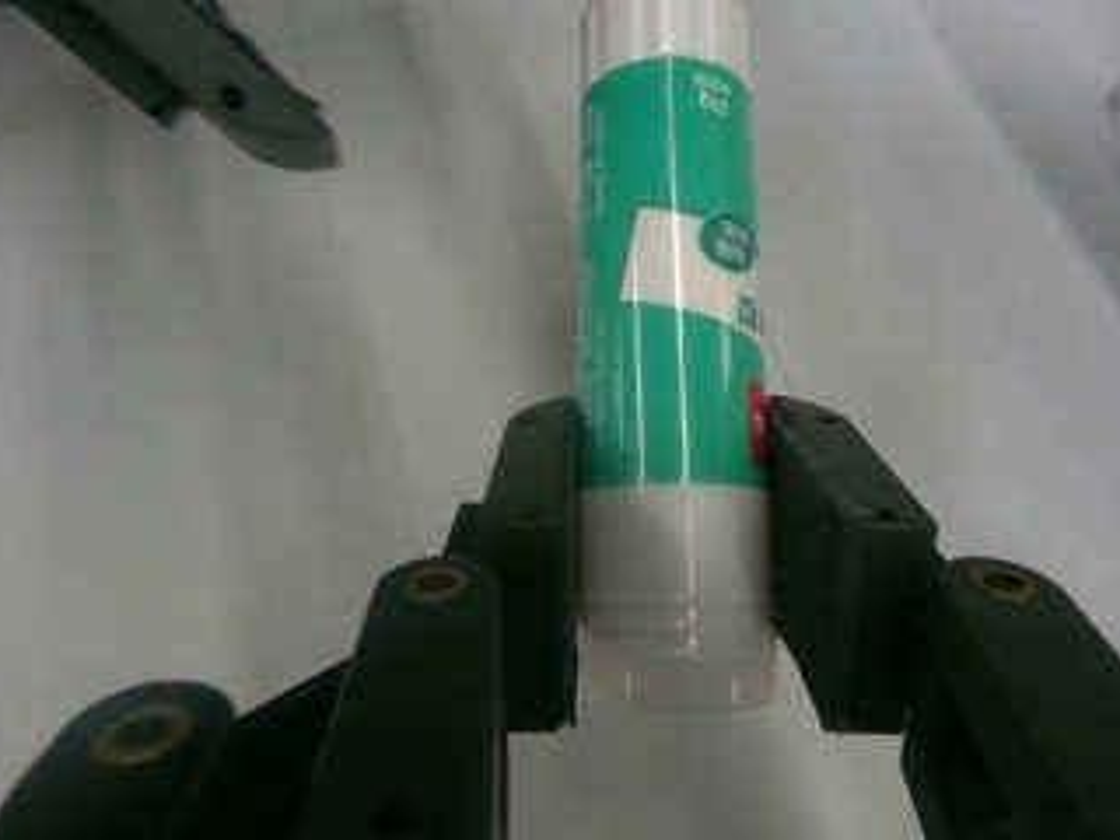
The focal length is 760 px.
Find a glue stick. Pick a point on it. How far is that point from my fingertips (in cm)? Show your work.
Where the fingertips would meet: at (663, 477), depth ≈ 11.2 cm
Glue stick: at (673, 498), depth ≈ 7.8 cm
Ahead = object depth - fingertip depth = 7.8 - 11.2 = -3.4 cm
Right of the fingertips ≈ -0.2 cm
Down from the fingertips ≈ 0.0 cm
Total distance = √(ahead² + right² + down²) = √((-3.4)² + (-0.2)² + 0.0²) = 3.4 cm
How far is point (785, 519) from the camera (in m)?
0.081
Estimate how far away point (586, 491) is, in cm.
8.4
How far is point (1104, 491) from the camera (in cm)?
14.5
